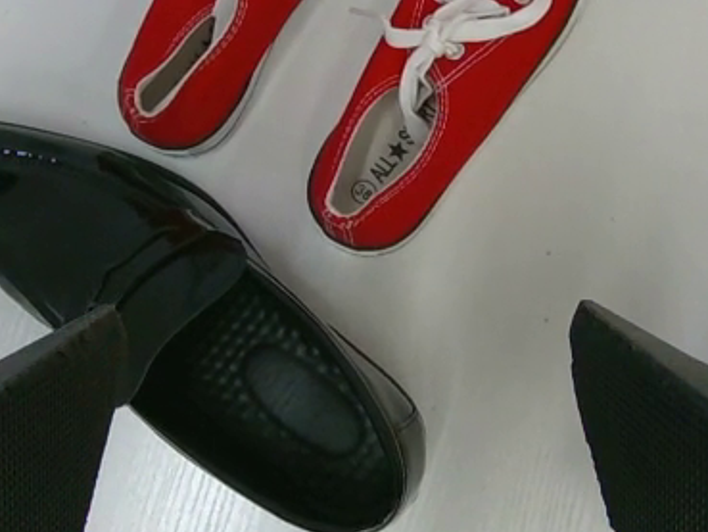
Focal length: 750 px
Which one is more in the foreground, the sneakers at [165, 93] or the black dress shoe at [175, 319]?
The black dress shoe, by the look of it.
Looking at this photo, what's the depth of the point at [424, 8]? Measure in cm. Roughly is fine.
About 36 cm from the camera.
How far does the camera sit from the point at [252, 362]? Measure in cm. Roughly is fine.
Maybe 37 cm.
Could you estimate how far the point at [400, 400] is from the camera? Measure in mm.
Roughly 358 mm.
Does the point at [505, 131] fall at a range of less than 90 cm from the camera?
Yes.
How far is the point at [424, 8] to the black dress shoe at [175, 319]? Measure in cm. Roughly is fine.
Just about 19 cm.
